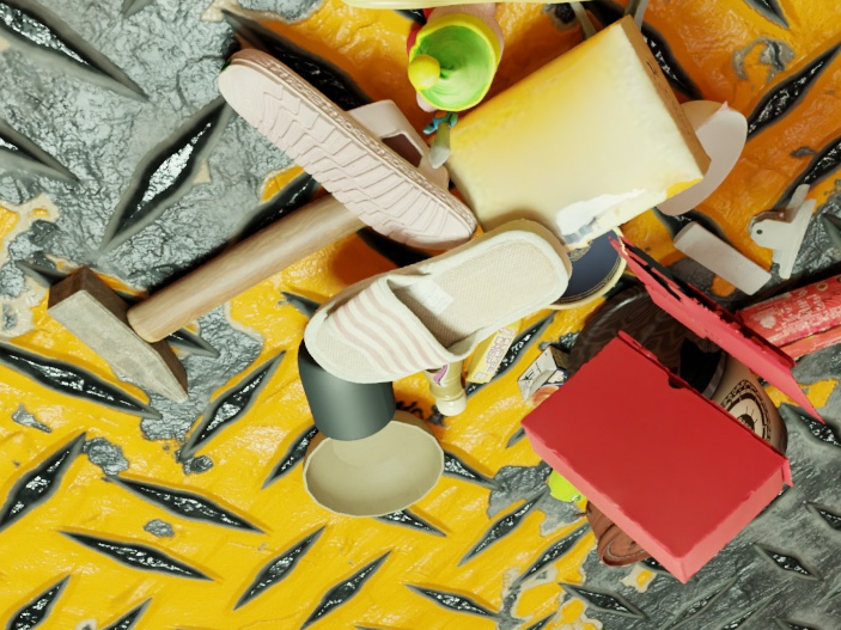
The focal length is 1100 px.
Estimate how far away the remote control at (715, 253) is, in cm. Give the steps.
Edges: (680, 230), (762, 287)
Real size across the view ~ 10.6 cm
Size in the image = sqrt((762 - 680)**2 + (287 - 230)**2) = 100 px
Distance from the camera = focal length * real size / size in the image = 1100 * 10.6 / 100 = 116.6 cm
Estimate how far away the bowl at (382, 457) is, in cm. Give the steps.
Edges: (307, 491), (440, 444)
Real size across the view ~ 15.4 cm
Size in the image = sqrt((440 - 307)**2 + (491 - 444)**2) = 141 px
Distance from the camera = focal length * real size / size in the image = 1100 * 15.4 / 141 = 120.1 cm
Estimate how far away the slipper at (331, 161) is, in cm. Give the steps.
Edges: (228, 64), (460, 243)
Real size across the view ~ 24.6 cm
Size in the image = sqrt((460 - 228)**2 + (243 - 64)**2) = 293 px
Distance from the camera = focal length * real size / size in the image = 1100 * 24.6 / 293 = 92.4 cm
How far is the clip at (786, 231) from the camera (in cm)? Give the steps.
Edges: (755, 243), (815, 199)
Real size across the view ~ 7.8 cm
Size in the image = sqrt((815 - 755)**2 + (243 - 199)**2) = 74 px
Distance from the camera = focal length * real size / size in the image = 1100 * 7.8 / 74 = 115.9 cm
